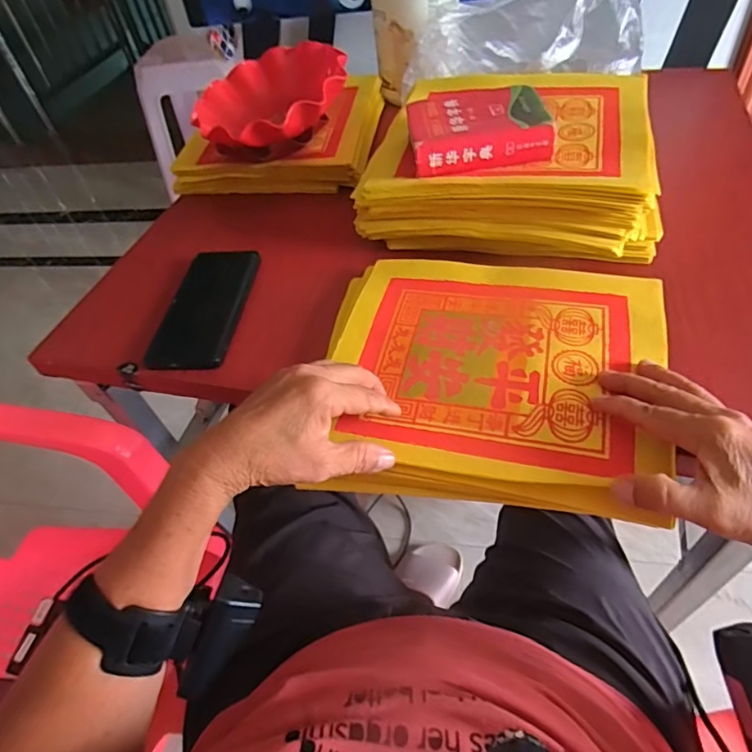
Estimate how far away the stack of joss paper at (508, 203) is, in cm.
55.5
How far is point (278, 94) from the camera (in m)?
0.60
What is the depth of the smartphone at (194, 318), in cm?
51.9
